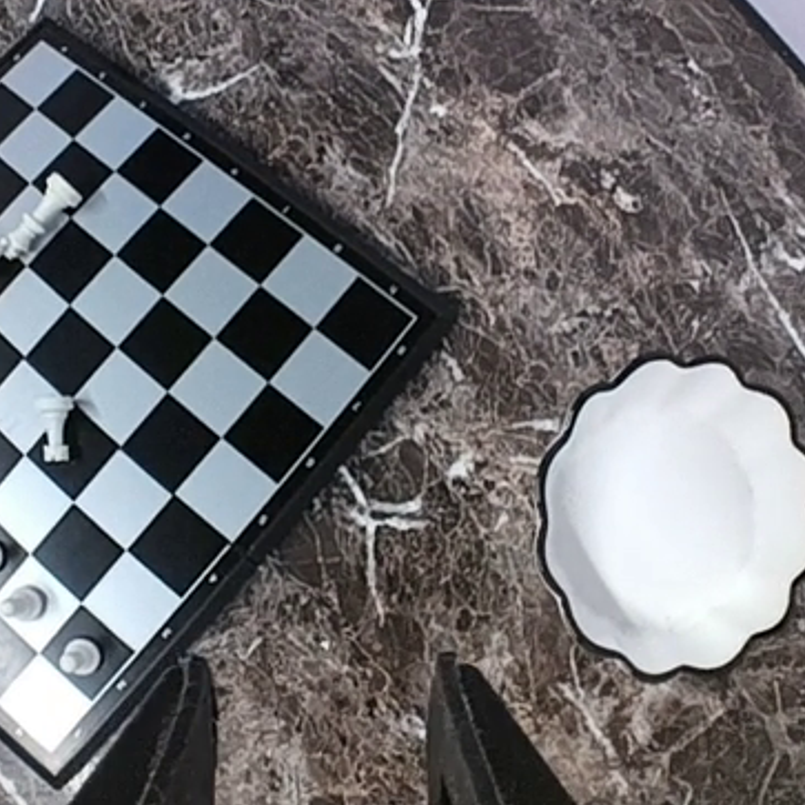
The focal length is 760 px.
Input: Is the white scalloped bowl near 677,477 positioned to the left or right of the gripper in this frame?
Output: right
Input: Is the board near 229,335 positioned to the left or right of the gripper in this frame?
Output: left
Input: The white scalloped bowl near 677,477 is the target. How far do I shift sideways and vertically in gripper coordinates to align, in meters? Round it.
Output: 0.17 m to the right, then 0.12 m down
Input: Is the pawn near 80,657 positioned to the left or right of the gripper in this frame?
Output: left
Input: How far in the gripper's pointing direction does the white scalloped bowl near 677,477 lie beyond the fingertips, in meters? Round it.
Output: around 0.20 m
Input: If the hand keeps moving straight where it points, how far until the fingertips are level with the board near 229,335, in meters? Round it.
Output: around 0.24 m
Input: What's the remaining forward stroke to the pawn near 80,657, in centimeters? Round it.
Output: around 14 cm
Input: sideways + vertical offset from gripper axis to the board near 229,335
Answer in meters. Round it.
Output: 0.04 m to the left, then 0.07 m down
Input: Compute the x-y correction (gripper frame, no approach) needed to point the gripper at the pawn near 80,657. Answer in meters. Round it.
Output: 0.10 m to the left, then 0.17 m down
